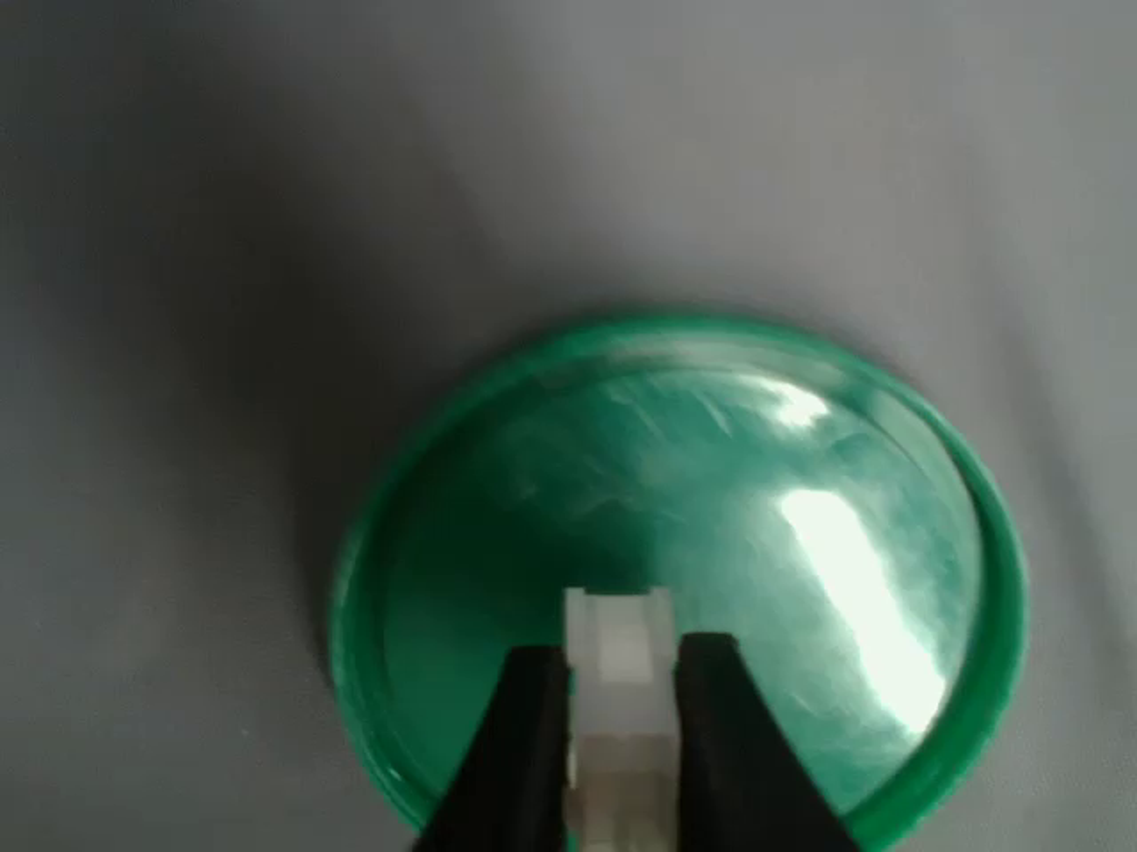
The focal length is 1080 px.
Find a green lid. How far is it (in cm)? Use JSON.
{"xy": [889, 780], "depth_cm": 15.3}
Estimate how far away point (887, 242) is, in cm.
12.8
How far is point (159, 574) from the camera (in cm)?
14.4
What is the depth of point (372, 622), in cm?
14.2
